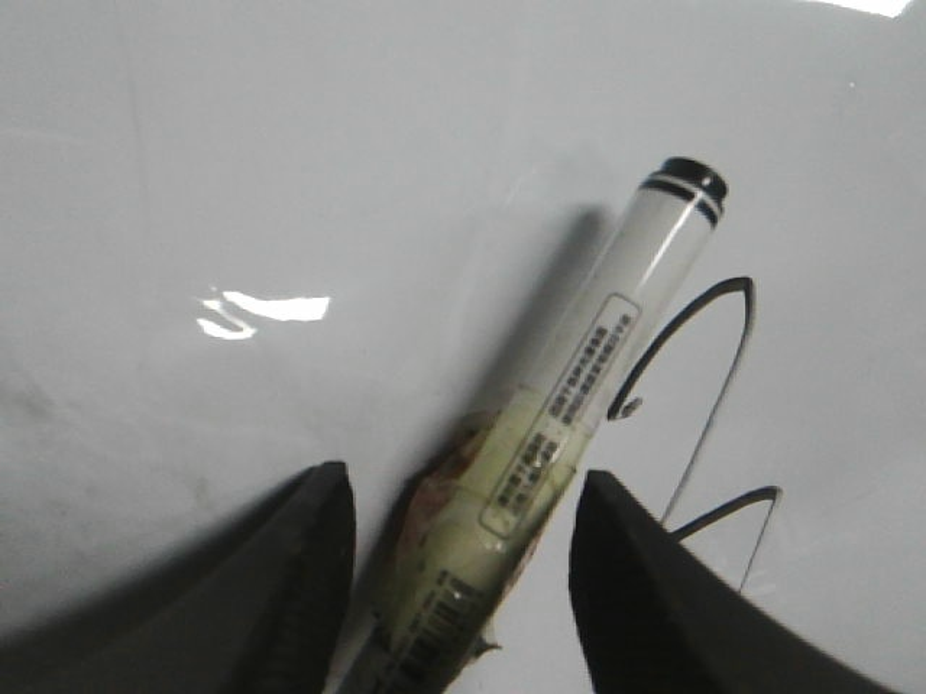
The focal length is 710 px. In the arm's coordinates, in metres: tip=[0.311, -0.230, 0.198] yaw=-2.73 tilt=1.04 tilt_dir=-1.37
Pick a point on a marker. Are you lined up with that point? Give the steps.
Marker: pixel (478, 516)
Spot straight below the gripper: (461, 520)
Offset right in the image ≈ -0.001 m
Offset up in the image ≈ -0.003 m
Image right, in the arm's axes = (cos(yaw), sin(yaw)) = (cos(-2.73), sin(-2.73)) = (-0.916, -0.400)
Image up, in the arm's axes = (-sin(yaw), cos(yaw)) = (0.400, -0.916)
Move = offset right × image right + offset up × image up = -0.001 × (-0.916, -0.400) + (-0.003) × (0.400, -0.916) = (0.000, 0.003) m
New position = tip + move = (0.311, -0.230) + (0.000, 0.003) = (0.311, -0.227) m
Length of the move = √(0.000² + 0.003²) = 0.003 m
Lined up (within 0.02 m)? 0.003 < 0.02, so yes
